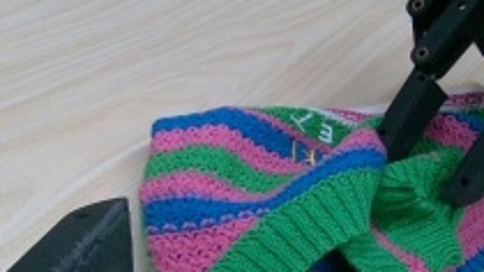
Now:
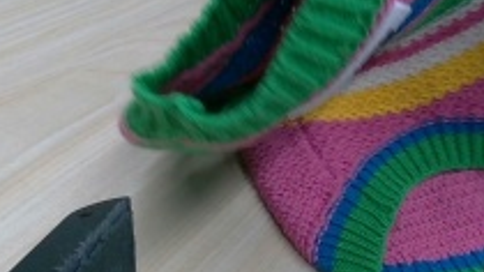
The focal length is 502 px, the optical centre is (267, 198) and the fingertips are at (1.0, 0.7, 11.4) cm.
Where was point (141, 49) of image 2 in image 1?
[189, 82]
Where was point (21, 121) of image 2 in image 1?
[86, 144]
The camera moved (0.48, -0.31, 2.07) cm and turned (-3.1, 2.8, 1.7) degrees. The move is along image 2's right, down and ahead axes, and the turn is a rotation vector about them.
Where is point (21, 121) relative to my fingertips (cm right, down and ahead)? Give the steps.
Same point in image 1: (86, 144)
Lens distortion: small
Corrected for the turn = (86, 144) rotated by (3.1, -2.8, -1.7) degrees = (54, 121)
Disparity in x = 54 − 21 = 33 px
Pixels from centre = 54 − 267 = -213 px
Depth = (focal length × move right − pixels from centre × move ahead) ÷ disparity = (502 × 0.48 − (-213) × 2.07) ÷ 33 = (240.96 − (-440.91)) ÷ 33 = 681.87 ÷ 33 = 20.7 cm
Right of the camera = (x − centre x) × depth ÷ focal length = (21 − 267) × 20.7 ÷ 502 = -10.1 cm
Down from the camera = (y − centre y) × depth ÷ focal length = (121 − 198) × 20.7 ÷ 502 = -3.2 cm
Offset = (right, down, depth) − fingertips = (-10.1, -3.2, 20.7) − (1.0, 0.7, 11.4) = (-11.1, -3.9, 9.3) cm
Is that point where the fingertips would close? no
